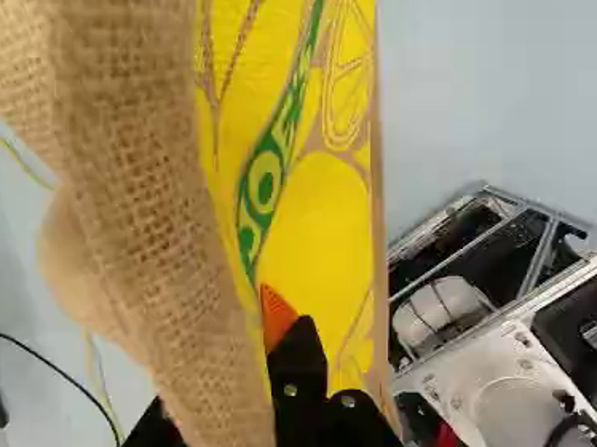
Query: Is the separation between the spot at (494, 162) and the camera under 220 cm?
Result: Yes
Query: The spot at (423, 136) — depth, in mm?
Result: Roughly 1041 mm
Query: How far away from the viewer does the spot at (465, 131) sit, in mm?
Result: Roughly 1035 mm
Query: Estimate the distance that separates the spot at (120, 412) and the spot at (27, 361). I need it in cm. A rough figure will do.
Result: Roughly 39 cm
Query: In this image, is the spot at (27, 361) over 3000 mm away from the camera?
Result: No
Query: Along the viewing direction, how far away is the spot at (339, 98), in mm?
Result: Roughly 214 mm
